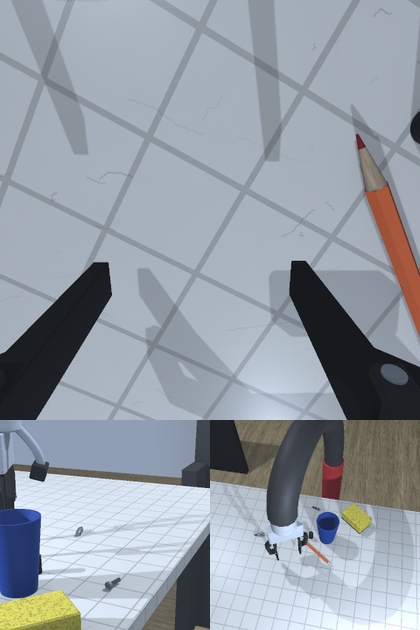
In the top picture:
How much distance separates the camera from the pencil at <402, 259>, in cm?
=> Around 12.5cm.
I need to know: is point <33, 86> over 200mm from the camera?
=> Nope.
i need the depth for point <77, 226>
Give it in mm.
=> Estimated at 135mm.
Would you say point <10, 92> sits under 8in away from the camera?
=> Yep.
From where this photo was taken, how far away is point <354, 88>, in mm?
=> Approximately 116mm.
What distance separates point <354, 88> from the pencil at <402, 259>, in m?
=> Roughly 0.075m in a straight line.
